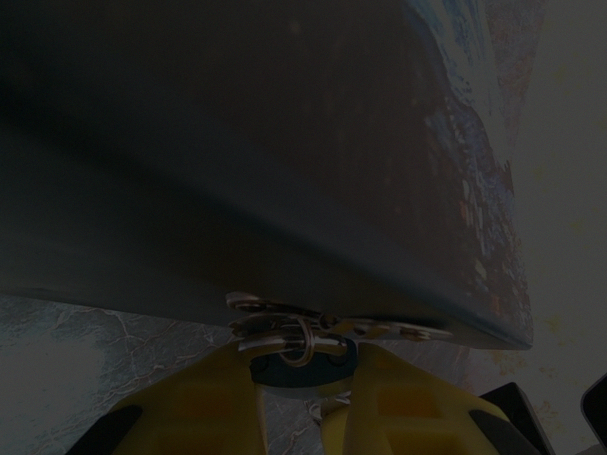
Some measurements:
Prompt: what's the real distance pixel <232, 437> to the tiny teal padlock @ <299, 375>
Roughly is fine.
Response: 0.03 metres

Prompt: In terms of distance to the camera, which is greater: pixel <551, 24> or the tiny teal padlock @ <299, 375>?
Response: pixel <551, 24>

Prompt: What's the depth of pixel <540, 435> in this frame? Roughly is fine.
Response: 0.17 metres

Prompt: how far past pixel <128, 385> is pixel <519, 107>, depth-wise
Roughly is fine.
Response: 0.34 metres

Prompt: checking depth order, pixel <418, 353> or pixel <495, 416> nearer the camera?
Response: pixel <495, 416>

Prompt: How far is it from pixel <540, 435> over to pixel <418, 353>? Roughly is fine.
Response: 0.20 metres

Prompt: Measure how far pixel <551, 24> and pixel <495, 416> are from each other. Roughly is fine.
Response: 0.68 metres

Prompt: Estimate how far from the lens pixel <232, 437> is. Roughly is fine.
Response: 0.06 metres

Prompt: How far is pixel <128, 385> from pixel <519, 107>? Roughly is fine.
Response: 0.53 metres

